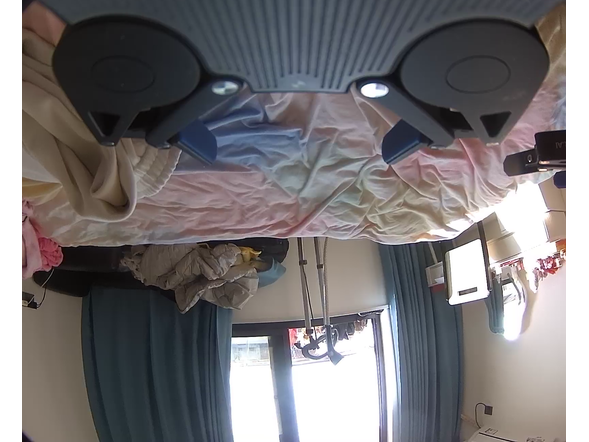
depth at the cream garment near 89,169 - 18.9 cm
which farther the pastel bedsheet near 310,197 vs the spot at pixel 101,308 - The spot at pixel 101,308
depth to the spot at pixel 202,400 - 129.4 cm
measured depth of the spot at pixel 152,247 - 109.7 cm
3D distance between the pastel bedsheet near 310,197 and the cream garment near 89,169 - 37.6 cm
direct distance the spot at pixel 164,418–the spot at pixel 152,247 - 124.2 cm
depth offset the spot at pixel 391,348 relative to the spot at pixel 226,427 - 45.8 cm
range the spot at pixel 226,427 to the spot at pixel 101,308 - 124.7 cm
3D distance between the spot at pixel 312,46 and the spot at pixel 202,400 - 186.2 cm
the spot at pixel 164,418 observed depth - 116.0 cm
